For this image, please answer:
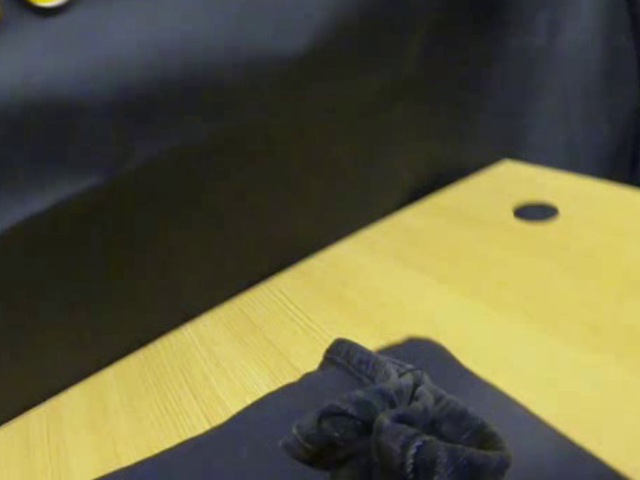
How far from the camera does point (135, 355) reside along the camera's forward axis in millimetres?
367

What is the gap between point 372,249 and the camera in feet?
1.426

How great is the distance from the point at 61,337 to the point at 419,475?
0.326 metres

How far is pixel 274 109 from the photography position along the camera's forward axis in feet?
1.202

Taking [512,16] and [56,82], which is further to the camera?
[512,16]

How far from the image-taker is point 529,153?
591mm

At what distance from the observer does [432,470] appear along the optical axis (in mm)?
86

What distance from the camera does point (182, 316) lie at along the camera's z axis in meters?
0.382

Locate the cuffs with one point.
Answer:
[397,444]

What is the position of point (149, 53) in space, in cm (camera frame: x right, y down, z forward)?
(-12.9, -16.0, 29.0)

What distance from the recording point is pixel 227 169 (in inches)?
14.17

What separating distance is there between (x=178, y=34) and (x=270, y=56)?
0.084 meters

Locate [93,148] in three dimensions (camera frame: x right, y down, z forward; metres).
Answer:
(-0.165, -0.080, 0.291)

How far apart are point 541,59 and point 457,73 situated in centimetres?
17.0

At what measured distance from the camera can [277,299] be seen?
397 millimetres

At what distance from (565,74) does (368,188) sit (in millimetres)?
376
